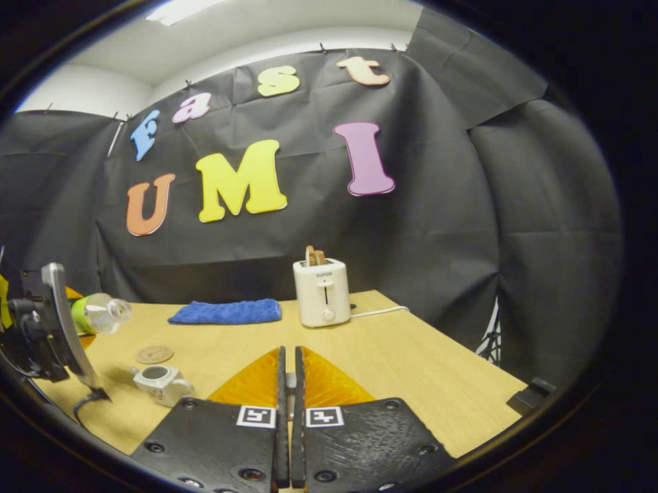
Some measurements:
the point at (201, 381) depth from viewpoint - 23.5 cm
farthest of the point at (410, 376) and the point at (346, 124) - the point at (346, 124)
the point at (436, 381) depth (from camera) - 21.7 cm
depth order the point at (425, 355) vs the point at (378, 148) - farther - the point at (378, 148)
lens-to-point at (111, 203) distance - 67.4 cm
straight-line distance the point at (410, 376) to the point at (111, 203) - 138.0 cm
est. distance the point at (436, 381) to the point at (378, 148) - 70.7 cm
